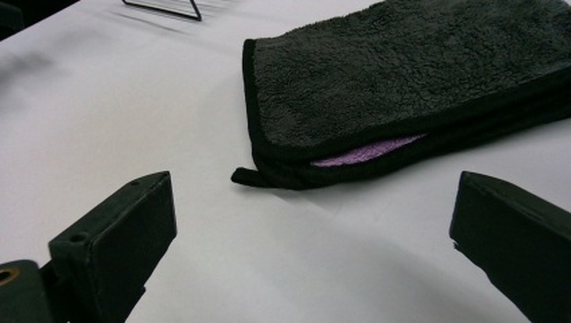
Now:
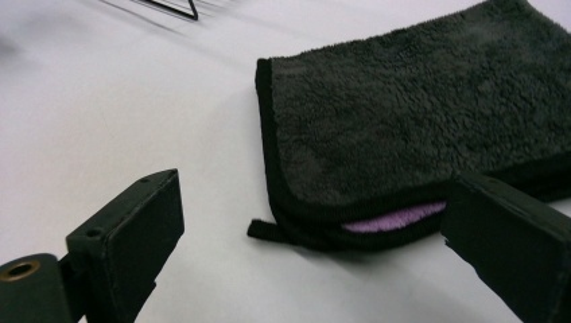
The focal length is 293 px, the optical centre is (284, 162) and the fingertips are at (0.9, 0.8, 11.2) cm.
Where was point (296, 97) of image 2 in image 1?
[274, 64]
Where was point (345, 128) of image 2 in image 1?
[319, 87]
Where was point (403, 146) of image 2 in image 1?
[370, 96]
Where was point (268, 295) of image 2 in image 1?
[249, 229]
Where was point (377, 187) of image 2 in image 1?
[343, 129]
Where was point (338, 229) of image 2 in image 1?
[307, 166]
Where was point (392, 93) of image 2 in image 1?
[363, 54]
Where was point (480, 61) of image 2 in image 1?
[448, 20]
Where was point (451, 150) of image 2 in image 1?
[414, 95]
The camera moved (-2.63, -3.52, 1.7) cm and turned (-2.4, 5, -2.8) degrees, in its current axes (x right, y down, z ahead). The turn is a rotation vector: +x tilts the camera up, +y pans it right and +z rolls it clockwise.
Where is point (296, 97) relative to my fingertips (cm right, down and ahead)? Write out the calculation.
In image 1: (274, 64)
Lens distortion: small
With the camera's turn undone = (274, 64) rotated by (2.4, -5, 2.8) degrees = (253, 48)
Shift in y = 48 − 97 = -49 px
Pixels from centre = 48 − 162 = -114 px
Depth = (focal length × move down − pixels from centre × move ahead) / shift = (293 × (-3.52) − (-114) × 1.7) / (-49) = (-1031.36 − (-193.8)) / (-49) = -837.56 / (-49) = 17.1 cm
Right of the camera = (x − centre x) × depth / focal length = (296 − 284) × 17.1 / 293 = 0.7 cm
Down from the camera = (y − centre y) × depth / focal length = (97 − 162) × 17.1 / 293 = -3.8 cm
Offset = (right, down, depth) − fingertips = (0.7, -3.8, 17.1) − (0.9, 0.8, 11.2) = (-0.2, -4.6, 5.9) cm
Between the fingers? no
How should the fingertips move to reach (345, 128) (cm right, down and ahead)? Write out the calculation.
In image 1: (319, 87)
Lens distortion: small
With the camera's turn undone = (319, 87) rotated by (2.4, -5, 2.8) degrees = (297, 76)
Shift in y = 76 − 128 = -52 px
Pixels from centre = 76 − 162 = -86 px
Depth = (focal length × move down − pixels from centre × move ahead) / shift = (293 × (-3.52) − (-86) × 1.7) / (-52) = (-1031.36 − (-146.2)) / (-52) = -885.16 / (-52) = 17.0 cm
Right of the camera = (x − centre x) × depth / focal length = (345 − 284) × 17.0 / 293 = 3.5 cm
Down from the camera = (y − centre y) × depth / focal length = (128 − 162) × 17.0 / 293 = -2.0 cm
Offset = (right, down, depth) − fingertips = (3.5, -2.0, 17.0) − (0.9, 0.8, 11.2) = (2.6, -2.8, 5.8) cm
Between the fingers? no
